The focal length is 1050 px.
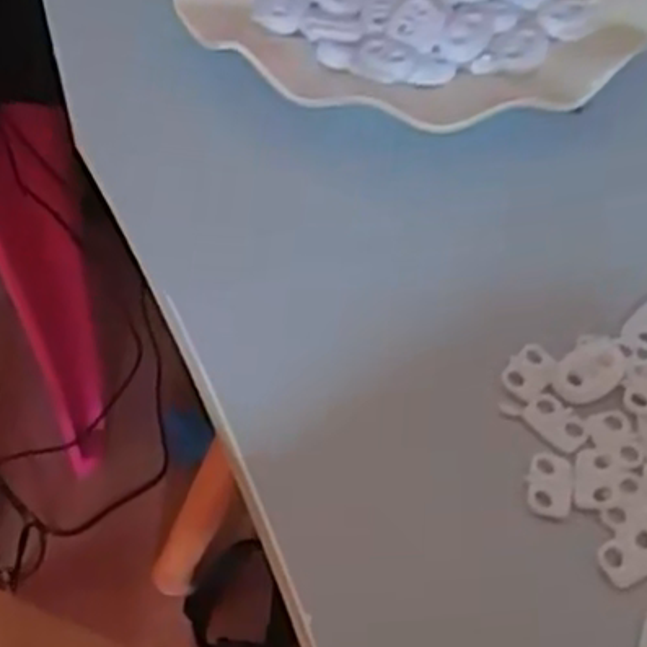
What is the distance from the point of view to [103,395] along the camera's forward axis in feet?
3.392

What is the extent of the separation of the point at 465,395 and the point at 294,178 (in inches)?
7.10

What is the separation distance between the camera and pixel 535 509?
0.937 ft

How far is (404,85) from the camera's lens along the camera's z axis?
13.90 inches

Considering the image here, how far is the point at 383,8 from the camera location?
0.370 m

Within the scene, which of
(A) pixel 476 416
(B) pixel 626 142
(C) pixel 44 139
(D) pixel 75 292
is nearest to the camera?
(A) pixel 476 416

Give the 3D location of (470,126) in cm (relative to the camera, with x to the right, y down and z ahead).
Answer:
(4.7, -6.4, 34.1)

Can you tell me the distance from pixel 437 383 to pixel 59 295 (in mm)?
695

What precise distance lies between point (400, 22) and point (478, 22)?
2.8 centimetres

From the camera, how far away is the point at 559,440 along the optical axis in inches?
11.65

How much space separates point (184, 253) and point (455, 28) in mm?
224

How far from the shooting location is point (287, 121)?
42.1 cm

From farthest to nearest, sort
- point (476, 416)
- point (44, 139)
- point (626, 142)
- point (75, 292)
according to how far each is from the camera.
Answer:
point (75, 292)
point (44, 139)
point (626, 142)
point (476, 416)

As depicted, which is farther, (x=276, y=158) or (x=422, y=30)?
(x=276, y=158)

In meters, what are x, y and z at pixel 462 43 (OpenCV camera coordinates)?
(0.047, -0.096, 0.362)

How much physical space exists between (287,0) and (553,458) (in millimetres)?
190

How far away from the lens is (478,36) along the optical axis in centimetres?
36.5

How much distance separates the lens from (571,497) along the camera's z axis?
0.286m

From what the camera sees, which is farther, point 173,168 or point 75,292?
point 75,292

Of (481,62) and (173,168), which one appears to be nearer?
(481,62)

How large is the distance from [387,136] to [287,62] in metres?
0.043

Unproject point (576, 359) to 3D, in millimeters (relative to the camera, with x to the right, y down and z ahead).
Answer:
(73, 10, 308)

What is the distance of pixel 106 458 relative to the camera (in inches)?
41.78
